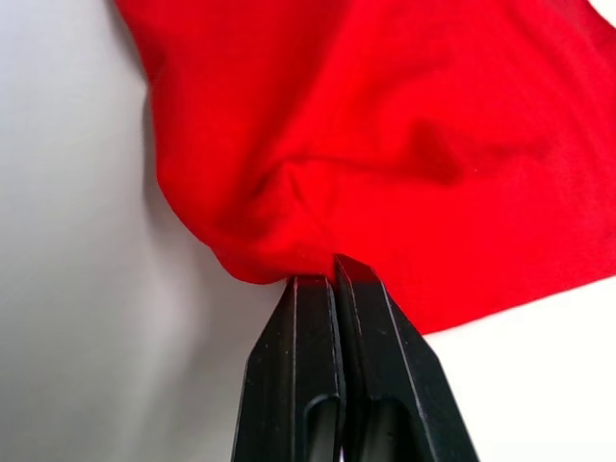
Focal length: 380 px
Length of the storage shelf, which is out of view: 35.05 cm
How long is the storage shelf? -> 35.05 cm
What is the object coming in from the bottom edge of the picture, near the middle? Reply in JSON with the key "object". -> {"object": "black two-jaw gripper"}
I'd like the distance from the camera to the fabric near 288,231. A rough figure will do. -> 9 cm
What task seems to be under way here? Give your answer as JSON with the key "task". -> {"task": "handling a piece of red cloth"}
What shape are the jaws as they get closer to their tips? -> They taper, getting narrower towards the tips.
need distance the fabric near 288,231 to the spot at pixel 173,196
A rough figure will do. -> 3 cm
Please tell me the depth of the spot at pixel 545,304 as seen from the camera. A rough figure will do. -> 15 cm
